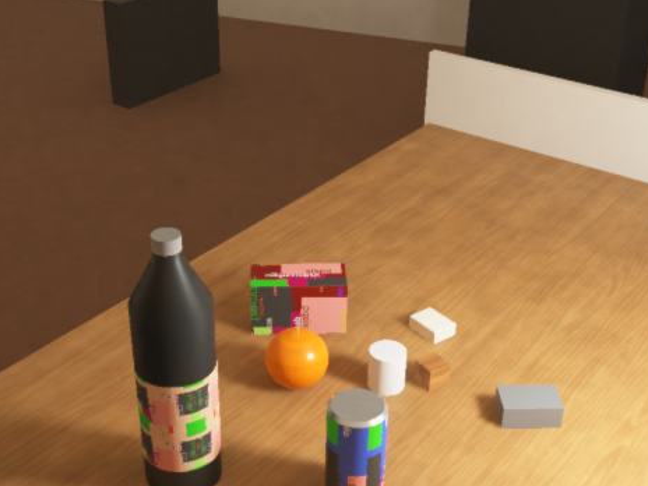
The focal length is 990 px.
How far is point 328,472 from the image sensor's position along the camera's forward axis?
1077 mm

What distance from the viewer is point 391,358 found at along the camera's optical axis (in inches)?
48.95

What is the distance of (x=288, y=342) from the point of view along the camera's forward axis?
1.24 meters

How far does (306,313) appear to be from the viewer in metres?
1.37

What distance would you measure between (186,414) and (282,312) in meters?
0.35

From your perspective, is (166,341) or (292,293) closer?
(166,341)

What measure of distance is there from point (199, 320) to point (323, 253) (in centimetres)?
60.6

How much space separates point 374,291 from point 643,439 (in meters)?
0.45

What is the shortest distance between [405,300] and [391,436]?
0.31 metres

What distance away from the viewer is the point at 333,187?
179.3 centimetres

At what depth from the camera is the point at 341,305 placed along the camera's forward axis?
53.63 inches

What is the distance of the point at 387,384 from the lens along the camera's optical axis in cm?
125.4

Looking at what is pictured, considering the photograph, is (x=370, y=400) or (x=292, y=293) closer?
(x=370, y=400)

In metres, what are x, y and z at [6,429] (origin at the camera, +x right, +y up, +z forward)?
(-0.386, -0.226, 1.191)

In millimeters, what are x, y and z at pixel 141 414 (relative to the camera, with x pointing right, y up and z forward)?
(-196, -184, 1058)

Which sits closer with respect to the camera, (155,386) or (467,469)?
(155,386)

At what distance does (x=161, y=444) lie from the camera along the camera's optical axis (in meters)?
1.06
